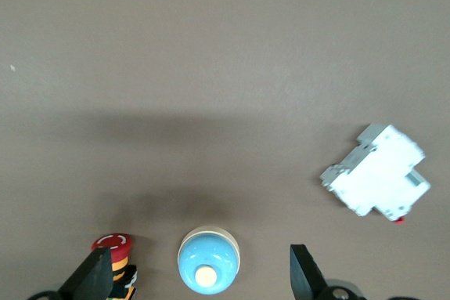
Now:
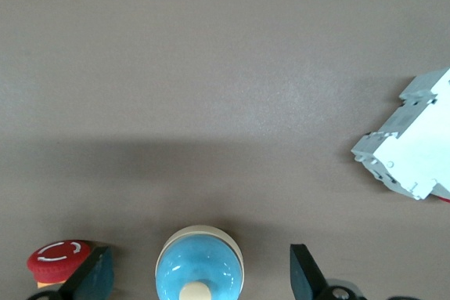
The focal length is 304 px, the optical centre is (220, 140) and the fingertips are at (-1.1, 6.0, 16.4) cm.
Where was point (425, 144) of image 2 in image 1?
[367, 179]
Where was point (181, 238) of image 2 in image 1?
[196, 235]
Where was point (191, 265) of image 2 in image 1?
[203, 254]
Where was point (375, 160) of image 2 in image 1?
[332, 188]
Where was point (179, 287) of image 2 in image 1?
[195, 269]
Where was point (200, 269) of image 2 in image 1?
[209, 258]
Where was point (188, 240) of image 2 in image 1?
[201, 237]
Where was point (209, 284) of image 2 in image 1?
[215, 268]
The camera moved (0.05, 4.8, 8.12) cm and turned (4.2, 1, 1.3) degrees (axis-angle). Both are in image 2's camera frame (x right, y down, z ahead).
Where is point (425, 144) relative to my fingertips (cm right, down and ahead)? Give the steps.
Same point in image 1: (367, 179)
Lens distortion: small
With the camera's turn undone = (367, 179) rotated by (-4.2, -1, -1.3) degrees = (363, 198)
Parallax in x = 363 - 425 = -62 px
Pixels from centre = 363 - 220 = 143 px
Depth = (focal length * move right - pixels from centre * move ahead) / parallax = (304 * 0.05 - 143 * 8.12) / (-62) = (15.2 - 1161.16) / (-62) = -1145.96 / (-62) = 18.5 cm
Right of the camera = (x - centre x) * depth / focal length = (425 - 220) * 18.5 / 304 = 12.5 cm
Down from the camera = (y - centre y) * depth / focal length = (144 - 140) * 18.5 / 304 = 0.2 cm
From the fingertips = (right, down, depth) - fingertips = (12.5, 0.2, 18.5) - (-1.1, 6.0, 16.4) = (13.6, -5.8, 2.1) cm
If I closed now, would that point be between the fingertips? no
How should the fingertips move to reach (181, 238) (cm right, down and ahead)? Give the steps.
Same point in image 1: (196, 235)
Lens distortion: small
With the camera's turn undone = (196, 235) rotated by (-4.2, -1, -1.3) degrees = (192, 261)
Parallax in y = 261 - 238 = 23 px
Pixels from centre = 261 - 140 = 121 px
Depth = (focal length * move down - pixels from centre * move ahead) / parallax = (304 * 4.8 - 121 * 8.12) / 23 = (1459.2 - 982.52) / 23 = 476.68 / 23 = 20.7 cm
Right of the camera = (x - centre x) * depth / focal length = (181 - 220) * 20.7 / 304 = -2.7 cm
Down from the camera = (y - centre y) * depth / focal length = (238 - 140) * 20.7 / 304 = 6.7 cm
From the fingertips = (right, down, depth) - fingertips = (-2.7, 6.7, 20.7) - (-1.1, 6.0, 16.4) = (-1.6, 0.7, 4.3) cm
If I closed now, would that point be between the fingertips? no
